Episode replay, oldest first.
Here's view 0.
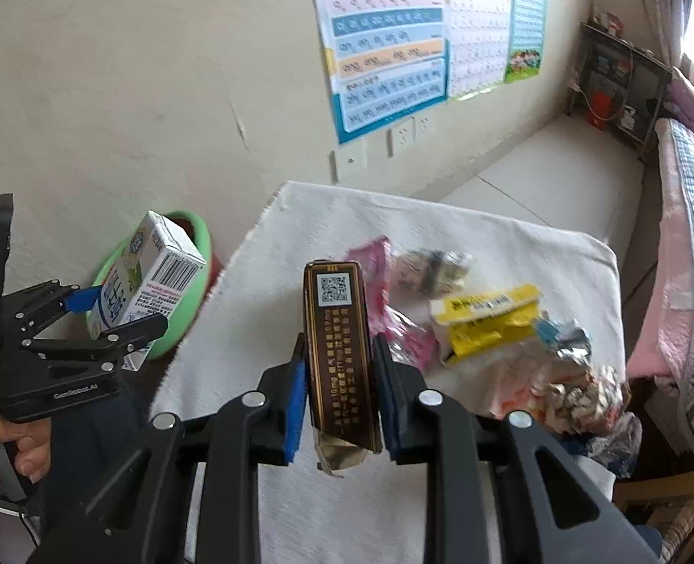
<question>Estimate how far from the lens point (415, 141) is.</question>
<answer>~74.8 centimeters.</answer>
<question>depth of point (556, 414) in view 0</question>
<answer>~19.5 centimeters.</answer>
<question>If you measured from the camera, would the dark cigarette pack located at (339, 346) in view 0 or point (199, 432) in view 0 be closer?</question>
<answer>Point (199, 432) in view 0.</answer>
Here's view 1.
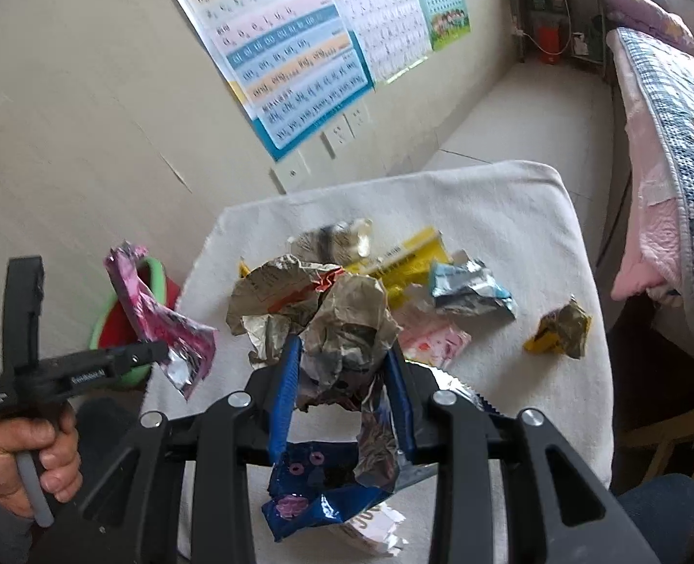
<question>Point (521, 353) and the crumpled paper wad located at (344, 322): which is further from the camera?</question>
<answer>Point (521, 353).</answer>
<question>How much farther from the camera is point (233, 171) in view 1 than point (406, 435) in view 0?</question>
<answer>51.2 centimeters.</answer>
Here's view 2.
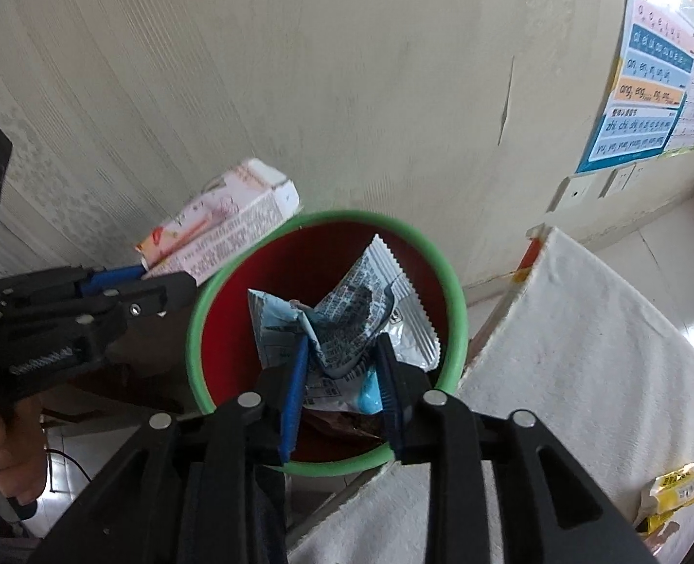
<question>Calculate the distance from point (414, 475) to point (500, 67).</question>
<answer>~35.9 centimeters.</answer>
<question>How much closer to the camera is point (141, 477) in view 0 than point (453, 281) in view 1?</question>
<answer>17.5 centimeters.</answer>
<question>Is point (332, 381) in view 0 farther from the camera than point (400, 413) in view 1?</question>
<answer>Yes.</answer>
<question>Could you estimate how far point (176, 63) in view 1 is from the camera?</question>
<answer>~37.3 centimeters.</answer>
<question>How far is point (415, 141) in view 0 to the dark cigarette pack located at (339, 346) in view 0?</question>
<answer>~78.7 centimeters.</answer>
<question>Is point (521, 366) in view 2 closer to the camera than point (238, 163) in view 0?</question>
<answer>Yes.</answer>
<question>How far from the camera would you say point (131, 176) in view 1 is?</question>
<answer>~42.4 centimeters.</answer>
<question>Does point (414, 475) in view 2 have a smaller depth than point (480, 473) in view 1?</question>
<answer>No.</answer>
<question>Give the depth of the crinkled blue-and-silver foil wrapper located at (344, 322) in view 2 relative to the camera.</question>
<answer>~12.0 centimeters.</answer>
